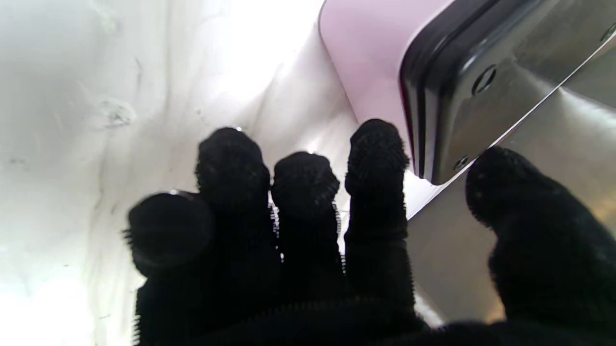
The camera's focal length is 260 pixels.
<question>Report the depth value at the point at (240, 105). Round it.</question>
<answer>It's about 14 centimetres away.</answer>
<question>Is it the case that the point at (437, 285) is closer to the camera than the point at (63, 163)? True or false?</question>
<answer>false</answer>
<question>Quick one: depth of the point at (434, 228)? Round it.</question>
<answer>41 centimetres, roughly.</answer>
